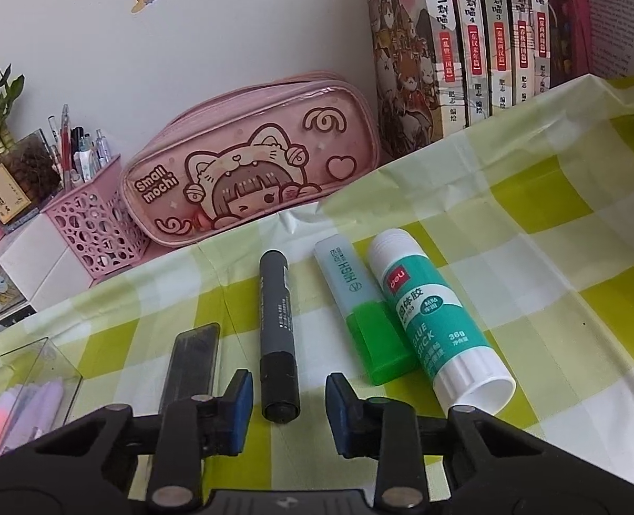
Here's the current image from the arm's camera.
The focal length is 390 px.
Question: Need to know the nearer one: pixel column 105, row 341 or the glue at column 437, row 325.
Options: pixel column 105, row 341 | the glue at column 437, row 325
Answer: the glue at column 437, row 325

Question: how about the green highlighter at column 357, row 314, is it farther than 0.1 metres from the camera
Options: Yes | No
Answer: Yes

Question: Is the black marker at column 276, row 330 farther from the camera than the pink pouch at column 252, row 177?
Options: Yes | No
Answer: No

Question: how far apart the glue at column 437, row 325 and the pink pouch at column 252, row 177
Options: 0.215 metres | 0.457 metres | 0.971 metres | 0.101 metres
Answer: 0.215 metres

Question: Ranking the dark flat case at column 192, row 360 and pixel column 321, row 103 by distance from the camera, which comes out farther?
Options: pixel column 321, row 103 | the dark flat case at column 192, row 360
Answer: pixel column 321, row 103

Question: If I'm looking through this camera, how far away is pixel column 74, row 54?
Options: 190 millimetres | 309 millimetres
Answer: 309 millimetres

